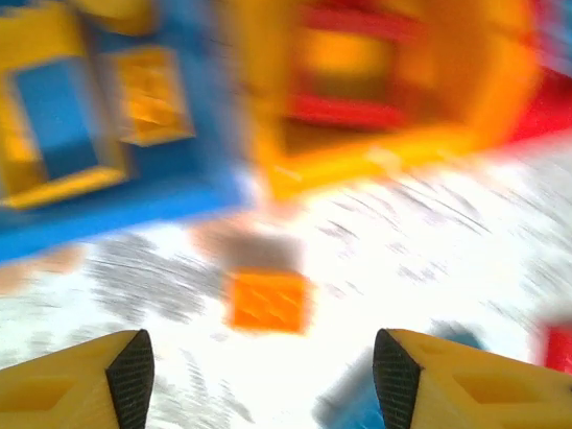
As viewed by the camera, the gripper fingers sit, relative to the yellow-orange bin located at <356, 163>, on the left.
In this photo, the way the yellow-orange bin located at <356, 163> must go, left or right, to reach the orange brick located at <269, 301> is left.
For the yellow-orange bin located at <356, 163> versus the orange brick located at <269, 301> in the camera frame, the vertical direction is up.
